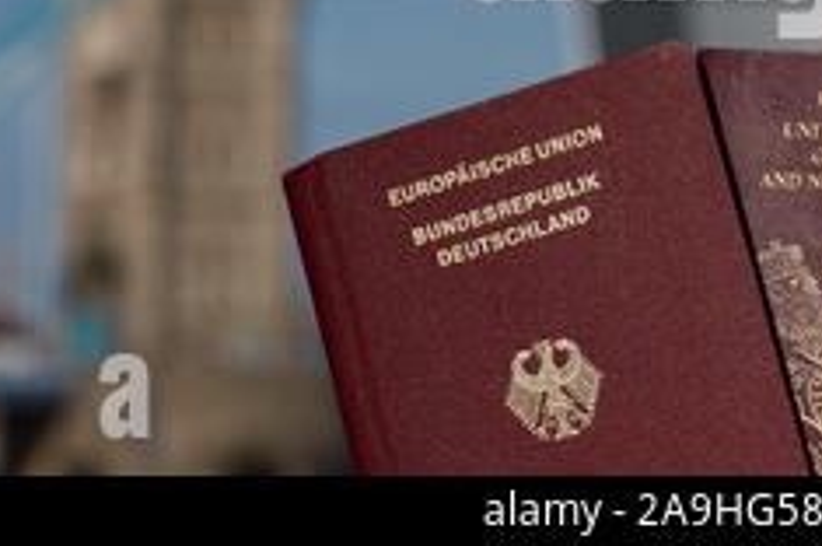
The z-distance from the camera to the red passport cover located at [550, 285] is 100.1 centimetres.
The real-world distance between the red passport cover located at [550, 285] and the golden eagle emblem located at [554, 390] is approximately 2.2 centimetres.
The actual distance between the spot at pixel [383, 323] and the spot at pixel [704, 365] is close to 6.9 centimetres.
